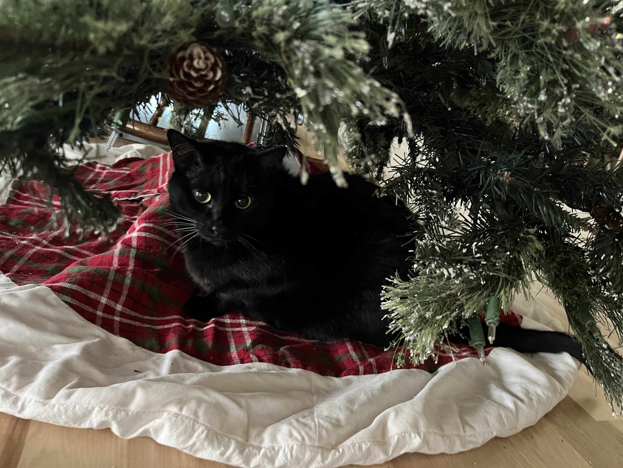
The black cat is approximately 20.2 cm in width.
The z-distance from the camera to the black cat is 62.8 cm.
